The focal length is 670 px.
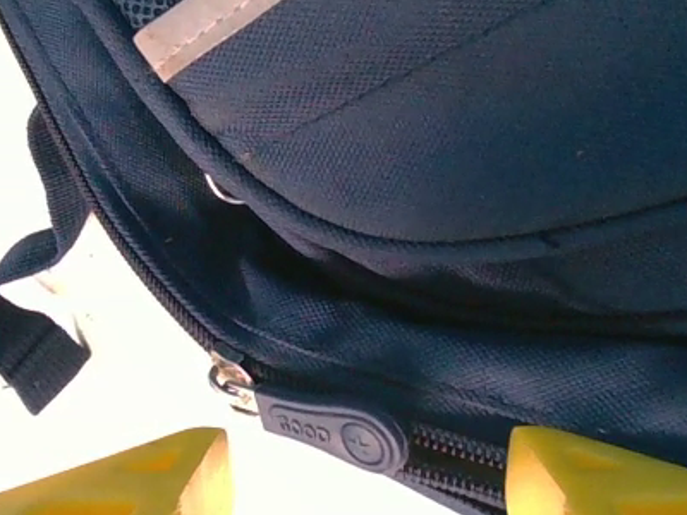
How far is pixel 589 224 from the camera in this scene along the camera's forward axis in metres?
0.098

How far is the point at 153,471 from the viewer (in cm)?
7.9

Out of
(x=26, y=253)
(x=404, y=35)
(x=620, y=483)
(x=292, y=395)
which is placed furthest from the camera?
(x=26, y=253)

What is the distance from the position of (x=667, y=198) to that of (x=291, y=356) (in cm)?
7.1

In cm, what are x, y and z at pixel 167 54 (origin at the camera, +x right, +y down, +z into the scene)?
(-3.0, -3.4, 11.2)

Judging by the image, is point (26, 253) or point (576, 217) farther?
point (26, 253)

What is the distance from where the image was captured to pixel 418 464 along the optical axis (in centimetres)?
11.5

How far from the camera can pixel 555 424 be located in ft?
0.361

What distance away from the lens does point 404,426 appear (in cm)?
11.5

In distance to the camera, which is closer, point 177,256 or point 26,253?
point 177,256

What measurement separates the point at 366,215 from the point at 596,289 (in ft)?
0.128

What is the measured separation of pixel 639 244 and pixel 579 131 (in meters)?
0.021

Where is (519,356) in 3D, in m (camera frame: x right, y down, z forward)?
(0.030, 0.017, 0.114)

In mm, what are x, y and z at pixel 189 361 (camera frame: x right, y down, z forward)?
(-47, 32, 210)

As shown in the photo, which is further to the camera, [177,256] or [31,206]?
[31,206]

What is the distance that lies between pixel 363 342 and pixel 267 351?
0.019 meters

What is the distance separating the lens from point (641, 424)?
0.346ft

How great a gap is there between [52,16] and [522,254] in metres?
0.121

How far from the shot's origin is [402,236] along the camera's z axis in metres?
0.112

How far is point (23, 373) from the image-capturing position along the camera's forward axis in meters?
0.212

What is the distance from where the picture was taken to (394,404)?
11.8 cm

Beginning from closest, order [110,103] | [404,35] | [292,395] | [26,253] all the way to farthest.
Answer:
[404,35], [292,395], [110,103], [26,253]

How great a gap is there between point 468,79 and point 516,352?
47mm
